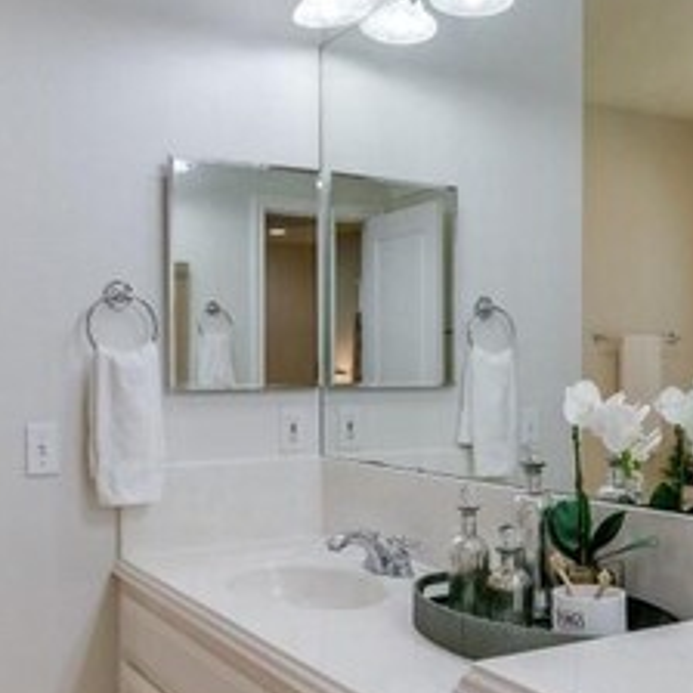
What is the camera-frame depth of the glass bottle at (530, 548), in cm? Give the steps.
Edge pixels: (529, 454), (532, 623)
Actual size parallel to the image plane ≈ 26.5 cm
Apparent size = √((532 - 529)² + (623 - 454)²) = 169 px
Focal length ≈ 940 px
Distance = focal length × actual size / apparent size = 940 × 26.5 / 169 = 147.4 cm
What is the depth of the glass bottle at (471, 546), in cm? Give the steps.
Edge pixels: (469, 494), (469, 612)
Actual size parallel to the image plane ≈ 19.5 cm
Apparent size = 612 - 494 = 118 px
Distance = focal length × actual size / apparent size = 940 × 19.5 / 118 = 155.3 cm
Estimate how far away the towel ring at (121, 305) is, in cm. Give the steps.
Edge pixels: (82, 319), (161, 319)
Actual size parallel to the image plane ≈ 17.6 cm
Apparent size = 161 - 82 = 79 px
Distance = focal length × actual size / apparent size = 940 × 17.6 / 79 = 209.4 cm
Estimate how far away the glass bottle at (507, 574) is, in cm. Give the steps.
Edge pixels: (509, 524), (509, 622)
Actual size parallel to the image plane ≈ 15.3 cm
Apparent size = 622 - 524 = 98 px
Distance = focal length × actual size / apparent size = 940 × 15.3 / 98 = 146.8 cm
